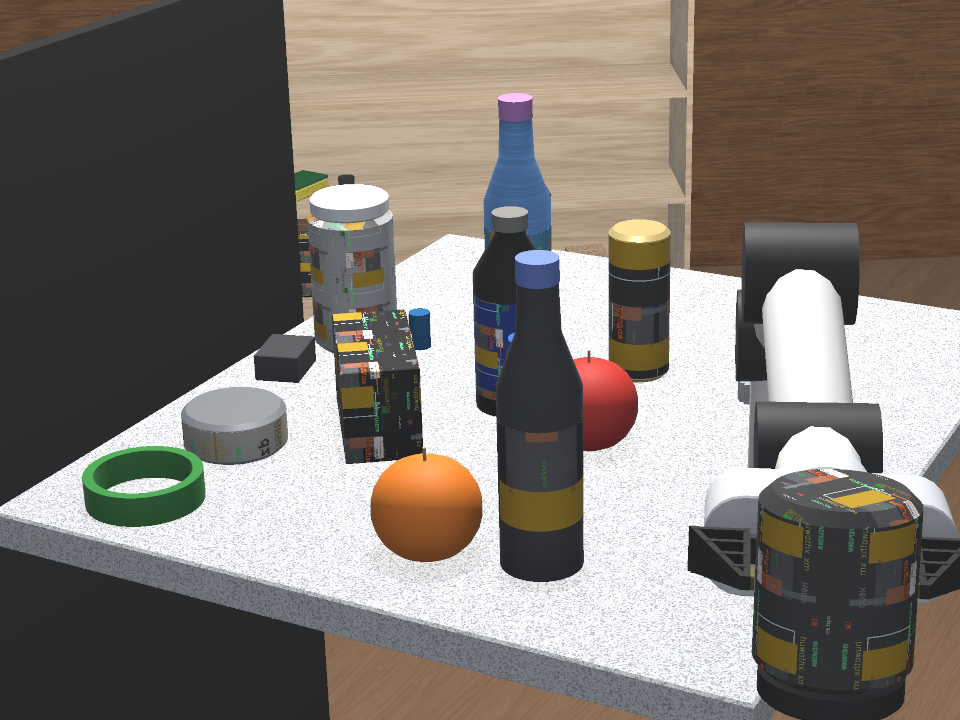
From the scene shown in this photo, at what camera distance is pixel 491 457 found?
1.55 meters

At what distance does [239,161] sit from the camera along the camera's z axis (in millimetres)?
2050

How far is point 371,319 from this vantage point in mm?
1617

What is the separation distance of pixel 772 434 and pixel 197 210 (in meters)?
1.02

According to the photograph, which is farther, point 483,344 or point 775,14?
point 775,14

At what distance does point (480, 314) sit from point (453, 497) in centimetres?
27.8

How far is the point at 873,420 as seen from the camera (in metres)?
1.11

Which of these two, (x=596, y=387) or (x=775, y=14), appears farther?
(x=775, y=14)

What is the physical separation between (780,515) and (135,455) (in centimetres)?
74.9

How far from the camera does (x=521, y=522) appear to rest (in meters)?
1.34

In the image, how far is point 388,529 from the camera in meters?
1.36

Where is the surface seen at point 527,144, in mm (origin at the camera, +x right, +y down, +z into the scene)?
(41, -188, 1685)

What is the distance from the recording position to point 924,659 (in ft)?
9.61

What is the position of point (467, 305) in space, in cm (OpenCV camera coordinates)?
(-1.2, -5.3, 186.4)

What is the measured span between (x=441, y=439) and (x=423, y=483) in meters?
0.23

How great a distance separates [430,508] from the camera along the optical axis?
4.418 feet

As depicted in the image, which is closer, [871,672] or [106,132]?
[871,672]
